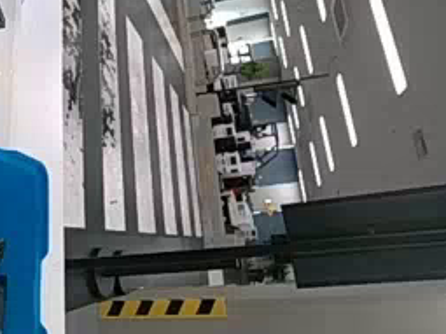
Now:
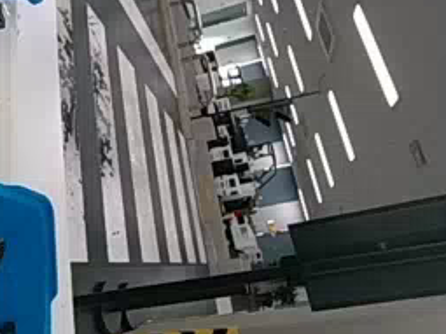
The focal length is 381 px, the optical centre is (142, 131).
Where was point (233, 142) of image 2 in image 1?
[237, 120]
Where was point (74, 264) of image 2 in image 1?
[68, 229]
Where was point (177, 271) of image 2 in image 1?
[172, 243]
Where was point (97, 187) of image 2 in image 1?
[97, 157]
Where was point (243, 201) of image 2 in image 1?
[243, 180]
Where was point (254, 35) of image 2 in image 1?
[267, 13]
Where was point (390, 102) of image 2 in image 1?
[398, 90]
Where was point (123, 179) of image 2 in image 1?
[124, 150]
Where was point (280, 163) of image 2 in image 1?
[283, 144]
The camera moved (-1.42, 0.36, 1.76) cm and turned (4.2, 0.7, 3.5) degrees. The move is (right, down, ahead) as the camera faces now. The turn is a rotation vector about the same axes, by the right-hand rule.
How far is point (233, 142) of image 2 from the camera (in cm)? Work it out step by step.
In image 1: (237, 120)
Lens distortion: small
With the camera's turn undone = (237, 120) rotated by (-4.2, -0.7, -3.5) degrees = (232, 142)
Shift in x = 232 − 233 = -1 px, too small to triangulate
Depth by eye ≈ 844.5 cm
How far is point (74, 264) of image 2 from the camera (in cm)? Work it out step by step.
In image 1: (68, 229)
Lens distortion: small
With the camera's turn undone = (68, 229) rotated by (-4.2, -0.7, -3.5) degrees = (69, 264)
Shift in x = 69 − 74 = -5 px, too small to triangulate
Depth by eye ≈ 216.6 cm
